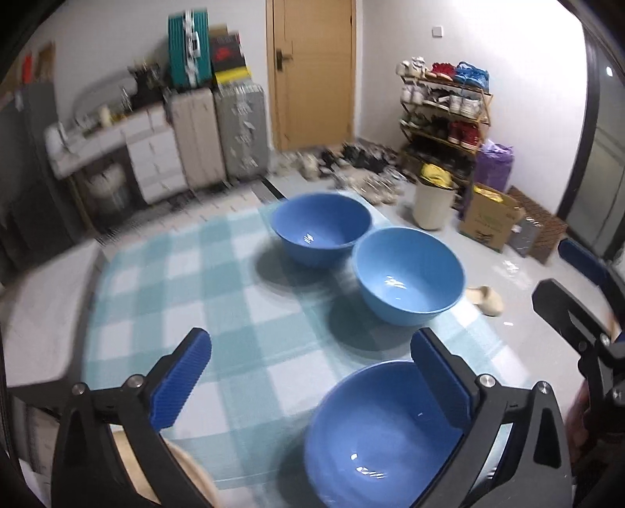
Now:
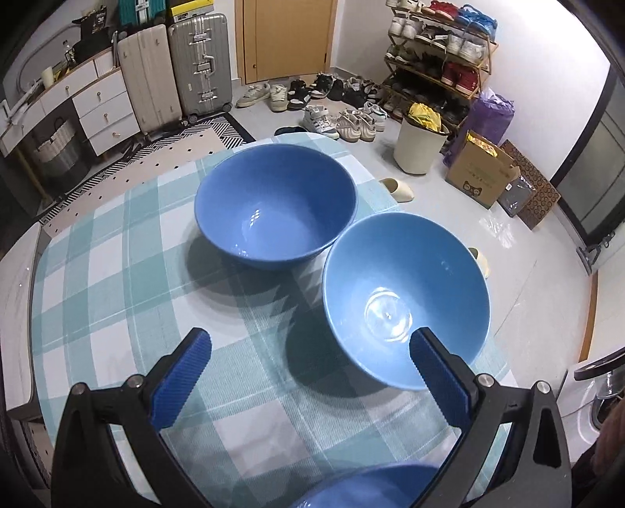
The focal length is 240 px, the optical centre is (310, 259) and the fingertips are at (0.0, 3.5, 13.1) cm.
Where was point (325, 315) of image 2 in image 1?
[358, 286]
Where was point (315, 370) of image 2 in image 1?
[349, 332]
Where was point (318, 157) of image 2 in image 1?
[344, 199]
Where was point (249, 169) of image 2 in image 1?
[295, 209]
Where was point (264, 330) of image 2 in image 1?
[312, 306]
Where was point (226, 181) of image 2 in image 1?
[281, 217]
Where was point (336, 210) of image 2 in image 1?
[360, 231]
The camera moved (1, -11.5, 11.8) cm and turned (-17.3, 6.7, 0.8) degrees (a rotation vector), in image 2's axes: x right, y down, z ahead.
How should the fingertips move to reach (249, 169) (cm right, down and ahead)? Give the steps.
Same point in image 1: (295, 209)
Lens distortion: too large to triangulate
Depth ≈ 27.7 cm
Right of the camera ≈ -7.5 cm
Down from the camera ≈ -11.2 cm
Offset = (right, down, depth) - fingertips = (-7.5, -11.2, 27.7) - (0.0, 3.5, 13.1) = (-7.5, -14.7, 14.6) cm
Between the fingers? no
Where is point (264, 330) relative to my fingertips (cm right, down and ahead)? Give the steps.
Same point in image 1: (312, 306)
Lens distortion: small
With the camera's turn undone = (312, 306) rotated by (17.3, -6.7, -0.8) degrees = (284, 233)
Shift in y = 233 - 330 = -97 px
Pixels from centre = 233 - 259 = -26 px
Depth = (focal length · move down - pixels from centre · move ahead) / shift = (240 · (-11.5) - (-26) · 11.8) / (-97) = (-2760 - (-306.8)) / (-97) = -2453.2 / (-97) = 25.3 cm
Right of the camera ≈ -5.1 cm
Down from the camera ≈ 7.8 cm
Offset = (right, down, depth) - fingertips = (-5.1, 7.8, 25.3) - (0.0, 3.5, 13.1) = (-5.1, 4.3, 12.2) cm
Between the fingers? no
